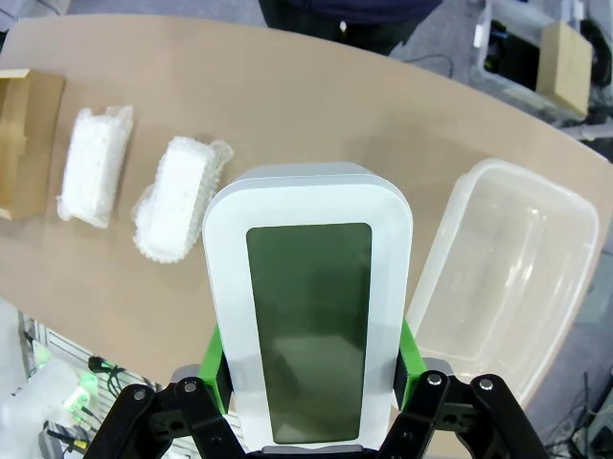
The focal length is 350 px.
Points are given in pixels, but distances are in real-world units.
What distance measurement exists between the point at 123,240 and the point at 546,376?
6.447 ft

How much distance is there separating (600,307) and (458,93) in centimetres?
137.6

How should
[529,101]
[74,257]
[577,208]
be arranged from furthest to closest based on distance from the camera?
[529,101] > [74,257] > [577,208]

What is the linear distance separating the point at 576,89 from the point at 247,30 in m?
1.265

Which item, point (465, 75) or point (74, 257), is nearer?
point (74, 257)

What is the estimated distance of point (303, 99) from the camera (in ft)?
1.426

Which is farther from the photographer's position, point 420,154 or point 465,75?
point 465,75

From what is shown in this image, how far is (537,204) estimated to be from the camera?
1.398ft

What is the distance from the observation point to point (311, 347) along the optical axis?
0.112 metres

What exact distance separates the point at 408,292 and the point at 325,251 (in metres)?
0.400

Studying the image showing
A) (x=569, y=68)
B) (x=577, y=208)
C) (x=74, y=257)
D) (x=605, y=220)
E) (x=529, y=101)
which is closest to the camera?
(x=577, y=208)

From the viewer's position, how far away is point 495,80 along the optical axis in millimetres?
1092

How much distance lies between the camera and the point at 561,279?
389mm

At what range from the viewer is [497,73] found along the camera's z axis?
1.126 m

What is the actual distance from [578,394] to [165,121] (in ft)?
7.615

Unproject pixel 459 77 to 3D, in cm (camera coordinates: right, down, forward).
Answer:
(62.4, -65.1, 123.5)

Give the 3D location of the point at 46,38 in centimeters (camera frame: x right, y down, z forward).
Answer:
(-48.2, -36.6, 43.4)

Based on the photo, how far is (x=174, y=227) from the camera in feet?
1.311

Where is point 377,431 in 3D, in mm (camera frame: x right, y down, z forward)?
(30, 82, 128)

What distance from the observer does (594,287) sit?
1094 mm

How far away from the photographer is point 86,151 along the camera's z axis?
0.415m

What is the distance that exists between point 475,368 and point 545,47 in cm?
129.8

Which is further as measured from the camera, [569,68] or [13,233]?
[569,68]
